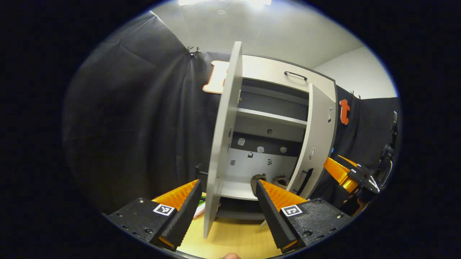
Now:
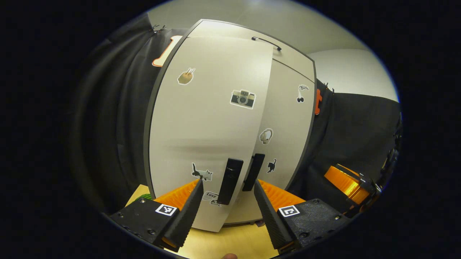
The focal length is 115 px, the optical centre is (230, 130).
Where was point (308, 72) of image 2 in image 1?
[330, 94]
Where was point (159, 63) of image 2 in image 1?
[209, 89]
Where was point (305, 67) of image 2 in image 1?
[328, 90]
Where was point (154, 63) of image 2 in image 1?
[204, 89]
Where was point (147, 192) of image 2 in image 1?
hidden
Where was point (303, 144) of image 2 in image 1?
[327, 154]
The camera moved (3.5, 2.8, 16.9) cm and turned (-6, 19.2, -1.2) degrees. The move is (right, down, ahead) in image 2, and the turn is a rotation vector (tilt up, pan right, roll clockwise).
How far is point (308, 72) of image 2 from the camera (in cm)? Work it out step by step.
Match in image 1: (330, 94)
Lens distortion: too large to triangulate
Depth by eye: about 32.7 cm
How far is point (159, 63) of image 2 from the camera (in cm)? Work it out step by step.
Match in image 1: (209, 89)
Lens distortion: too large to triangulate
Depth by eye: about 47.2 cm
